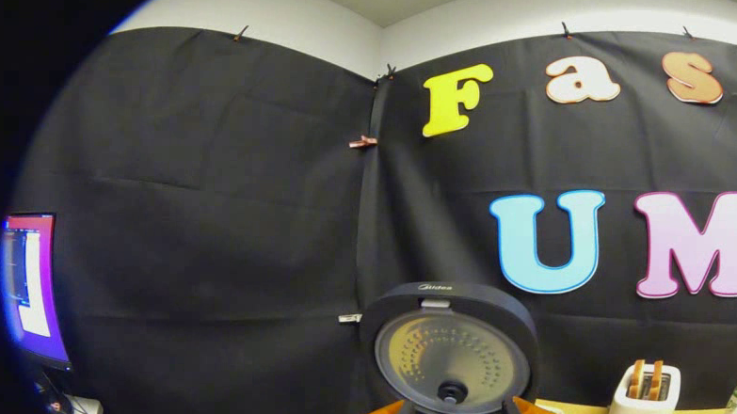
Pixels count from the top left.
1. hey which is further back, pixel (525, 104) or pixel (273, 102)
Pixel (273, 102) is further away.
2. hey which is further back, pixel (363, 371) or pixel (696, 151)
Pixel (363, 371) is further away.
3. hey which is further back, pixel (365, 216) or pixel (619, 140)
Pixel (365, 216) is further away.
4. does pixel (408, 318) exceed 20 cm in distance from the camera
yes
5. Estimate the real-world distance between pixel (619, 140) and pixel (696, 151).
Roughly 24.3 cm in a straight line.
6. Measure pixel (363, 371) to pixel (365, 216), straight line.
roughly 68.1 cm
